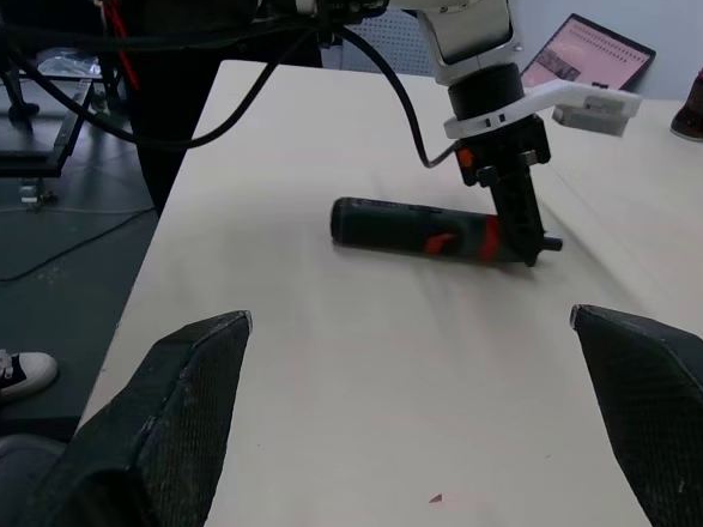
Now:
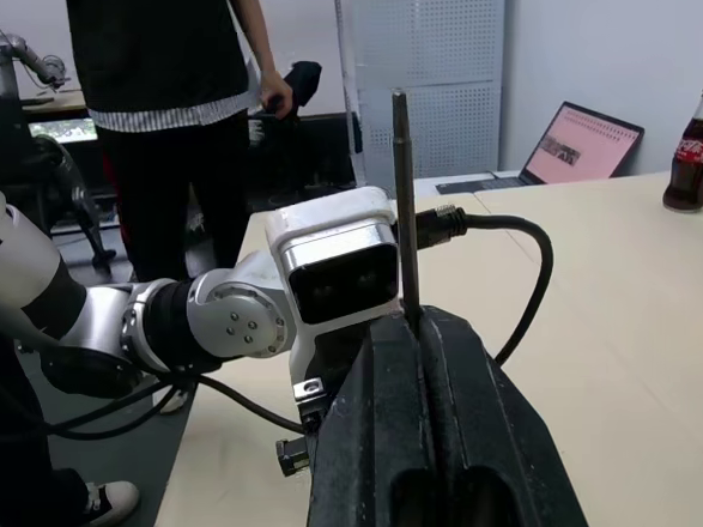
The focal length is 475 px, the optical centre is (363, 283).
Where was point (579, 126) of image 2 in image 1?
[584, 42]
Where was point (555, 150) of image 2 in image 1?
[553, 65]
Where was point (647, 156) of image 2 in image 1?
[653, 82]
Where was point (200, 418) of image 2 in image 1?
[163, 258]
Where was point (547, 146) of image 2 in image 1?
[545, 60]
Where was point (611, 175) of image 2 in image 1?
hidden
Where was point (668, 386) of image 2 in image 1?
[686, 293]
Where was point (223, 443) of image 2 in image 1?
[192, 288]
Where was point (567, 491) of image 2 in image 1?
on the gripper
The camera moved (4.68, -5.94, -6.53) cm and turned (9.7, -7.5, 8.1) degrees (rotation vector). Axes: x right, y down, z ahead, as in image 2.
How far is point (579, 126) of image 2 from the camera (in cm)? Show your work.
Same point in image 1: (584, 42)
Lens distortion: small
Without the rotation = (584, 42) rotated by (-9.7, 7.5, -8.1) degrees = (613, 92)
Parallax in x = 613 - 579 = 34 px
Pixels from centre = 613 - 363 = 250 px
Depth = (focal length · move right - pixels from centre · move ahead) / parallax = (475 · 4.68 - 250 · (-6.53)) / 34 = (2223 - (-1632.5)) / 34 = 3855.5 / 34 = 113.4 cm
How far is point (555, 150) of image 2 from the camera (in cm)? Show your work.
Same point in image 1: (553, 65)
Lens distortion: small
Without the rotation = (553, 65) rotated by (-9.7, 7.5, -8.1) degrees = (586, 119)
Parallax in x = 586 - 555 = 31 px
Pixels from centre = 586 - 363 = 223 px
Depth = (focal length · move right - pixels from centre · move ahead) / parallax = (475 · 4.68 - 223 · (-6.53)) / 31 = (2223 - (-1456.19)) / 31 = 3679.19 / 31 = 118.7 cm
